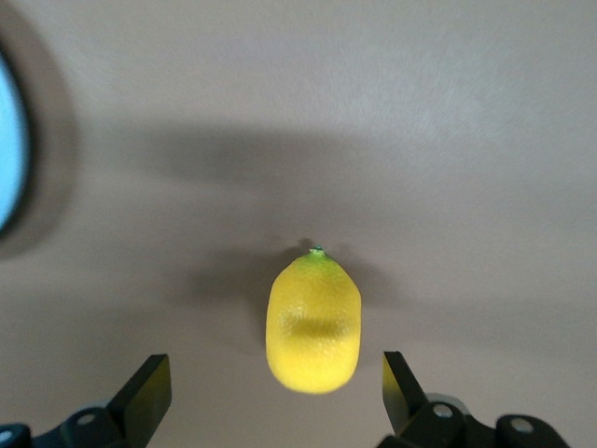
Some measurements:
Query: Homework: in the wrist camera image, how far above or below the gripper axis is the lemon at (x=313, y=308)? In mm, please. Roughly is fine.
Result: 10 up
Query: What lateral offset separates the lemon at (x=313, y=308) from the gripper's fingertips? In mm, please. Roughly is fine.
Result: 18 to the right
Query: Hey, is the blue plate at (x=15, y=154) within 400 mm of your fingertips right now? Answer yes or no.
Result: Yes.
